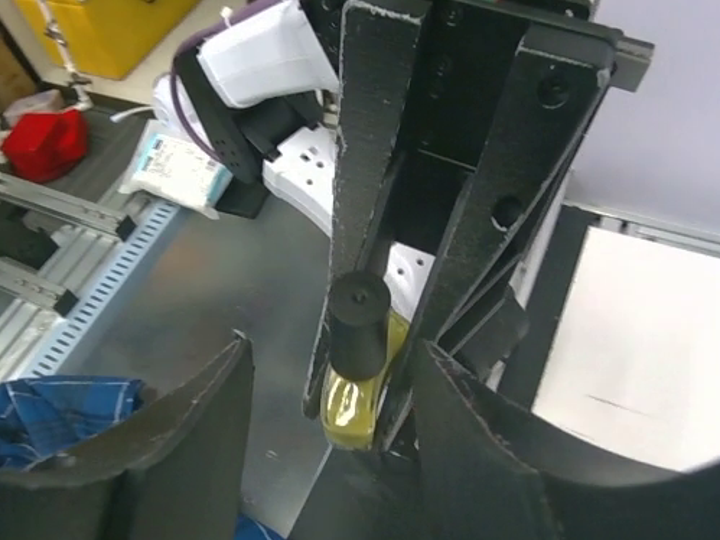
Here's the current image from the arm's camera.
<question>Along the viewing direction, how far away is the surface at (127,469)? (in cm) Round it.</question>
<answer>7</answer>
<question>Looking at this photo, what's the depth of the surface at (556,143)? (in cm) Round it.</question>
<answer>14</answer>
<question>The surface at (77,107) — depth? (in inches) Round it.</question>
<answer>85</answer>
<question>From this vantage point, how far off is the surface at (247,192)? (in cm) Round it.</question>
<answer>73</answer>
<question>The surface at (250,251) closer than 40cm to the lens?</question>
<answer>No</answer>
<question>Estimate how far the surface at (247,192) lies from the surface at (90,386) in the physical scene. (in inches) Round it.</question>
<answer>12</answer>
